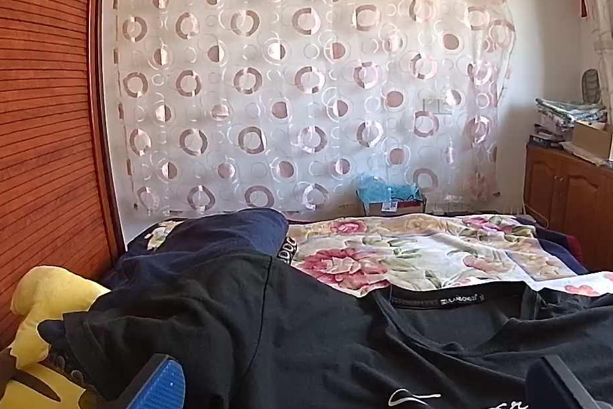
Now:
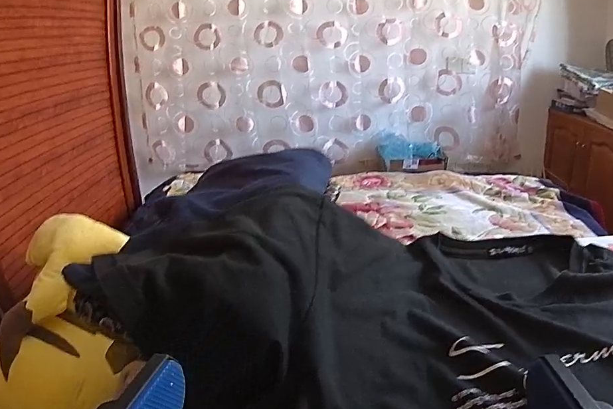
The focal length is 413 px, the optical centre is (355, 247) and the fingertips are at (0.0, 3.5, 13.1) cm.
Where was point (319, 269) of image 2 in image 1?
[262, 328]
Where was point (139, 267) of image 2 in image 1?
[101, 327]
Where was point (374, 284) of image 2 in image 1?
[319, 339]
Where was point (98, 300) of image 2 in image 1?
[68, 354]
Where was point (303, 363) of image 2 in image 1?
out of view
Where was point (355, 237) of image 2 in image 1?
[302, 295]
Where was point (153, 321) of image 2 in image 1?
[114, 375]
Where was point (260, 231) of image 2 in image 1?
[206, 295]
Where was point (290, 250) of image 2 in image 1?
[233, 312]
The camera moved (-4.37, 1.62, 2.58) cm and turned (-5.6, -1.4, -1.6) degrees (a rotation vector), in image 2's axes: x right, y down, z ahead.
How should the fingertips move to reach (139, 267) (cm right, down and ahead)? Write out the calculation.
Same point in image 1: (101, 327)
Lens distortion: too large to triangulate
Estimated depth ≈ 25.3 cm
Right of the camera ≈ -14.7 cm
Down from the camera ≈ 1.4 cm
From the fingertips = (right, down, depth) − fingertips = (-14.7, 1.4, 25.3) − (0.0, 3.5, 13.1) = (-14.7, -2.1, 12.2) cm
Would closing now pinch that exact spot? no
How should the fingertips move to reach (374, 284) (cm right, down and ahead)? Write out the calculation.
Same point in image 1: (319, 339)
Lens distortion: small
With the camera's turn undone = (319, 339) rotated by (5.6, 1.4, 1.6) degrees = (328, 296)
Shift in x = 328 − 374 = -46 px
Pixels from centre = 328 − 355 = -27 px
Depth = (focal length × move right − pixels from centre × move ahead) / shift = (413 × (-4.37) − (-27) × 2.58) / (-46) = (-1804.81 − (-69.66)) / (-46) = -1735.15 / (-46) = 37.7 cm
Right of the camera = (x − centre x) × depth / focal length = (374 − 355) × 37.7 / 413 = 1.7 cm
Down from the camera = (y − centre y) × depth / focal length = (284 − 247) × 37.7 / 413 = 3.4 cm
From the fingertips = (right, down, depth) − fingertips = (1.7, 3.4, 37.7) − (0.0, 3.5, 13.1) = (1.7, -0.1, 24.6) cm
Would closing now pinch that exact spot? no
